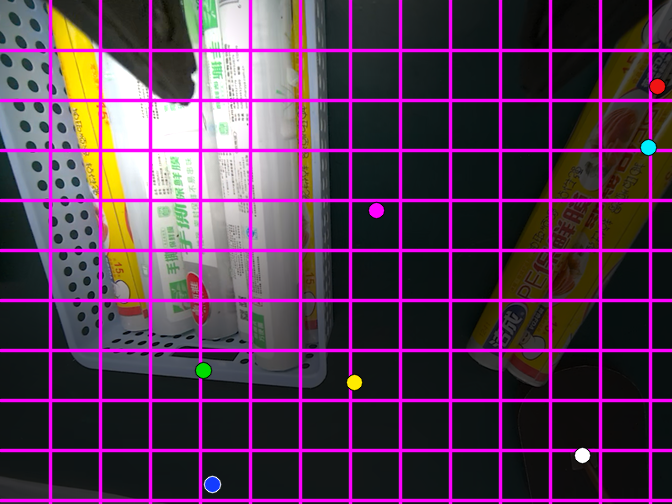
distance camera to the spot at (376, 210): 33.0 cm
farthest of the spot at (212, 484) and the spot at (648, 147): the spot at (212, 484)
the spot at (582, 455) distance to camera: 33.3 cm
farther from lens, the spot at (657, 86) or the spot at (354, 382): the spot at (354, 382)
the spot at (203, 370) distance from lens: 32.0 cm
